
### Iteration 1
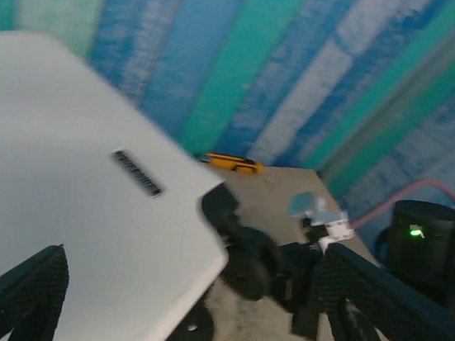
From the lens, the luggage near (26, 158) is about 0.243m away.
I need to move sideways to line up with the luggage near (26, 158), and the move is 0.127m left.

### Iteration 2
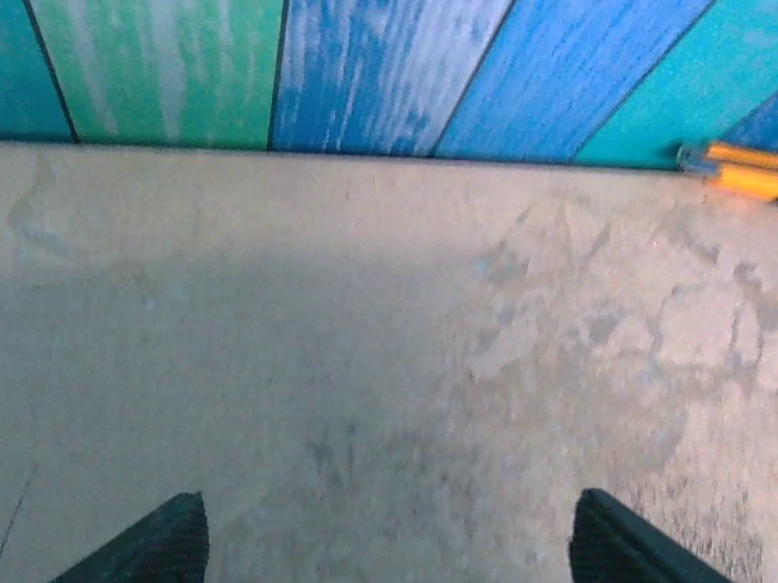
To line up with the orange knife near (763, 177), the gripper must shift right.
